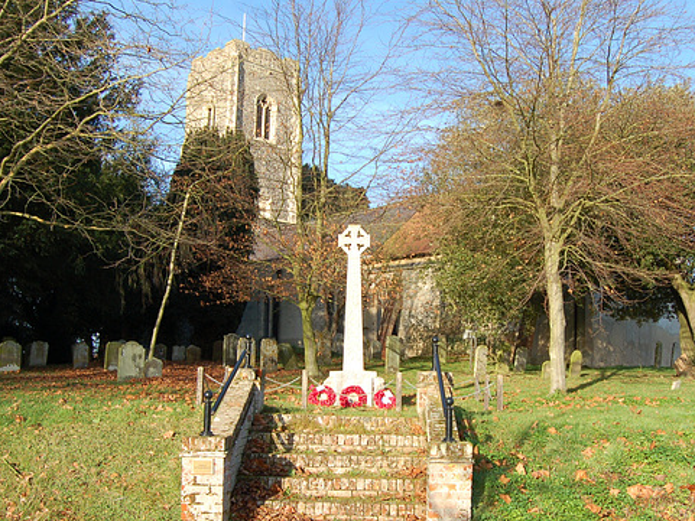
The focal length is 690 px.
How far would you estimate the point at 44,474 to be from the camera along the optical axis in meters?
8.42

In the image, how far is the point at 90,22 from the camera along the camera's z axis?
1695 centimetres

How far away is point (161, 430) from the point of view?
376 inches

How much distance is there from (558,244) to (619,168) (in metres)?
1.98

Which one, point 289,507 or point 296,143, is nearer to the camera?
point 289,507

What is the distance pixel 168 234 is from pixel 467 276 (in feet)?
29.2

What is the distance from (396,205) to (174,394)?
27.3 feet

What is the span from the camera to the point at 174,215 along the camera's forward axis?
1948cm

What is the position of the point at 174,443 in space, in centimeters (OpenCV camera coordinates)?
(-232, 246, 912)

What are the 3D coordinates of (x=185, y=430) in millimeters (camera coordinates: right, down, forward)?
(-2261, 2382, 9510)

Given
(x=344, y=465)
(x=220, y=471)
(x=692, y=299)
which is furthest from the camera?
(x=692, y=299)

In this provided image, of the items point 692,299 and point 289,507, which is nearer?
point 289,507

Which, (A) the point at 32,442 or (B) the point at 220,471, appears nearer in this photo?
(B) the point at 220,471

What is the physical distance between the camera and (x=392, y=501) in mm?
8000

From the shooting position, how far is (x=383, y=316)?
32065 mm

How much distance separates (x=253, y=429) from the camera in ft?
30.8

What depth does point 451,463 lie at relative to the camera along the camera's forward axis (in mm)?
7221

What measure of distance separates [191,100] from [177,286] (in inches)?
531

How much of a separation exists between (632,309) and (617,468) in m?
16.8

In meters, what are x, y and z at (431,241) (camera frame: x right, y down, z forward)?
(2.80, -0.62, 23.02)

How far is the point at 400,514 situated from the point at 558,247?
28.2ft

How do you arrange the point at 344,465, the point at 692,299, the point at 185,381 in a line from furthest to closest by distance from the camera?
the point at 692,299
the point at 185,381
the point at 344,465

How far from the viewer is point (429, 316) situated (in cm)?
3109
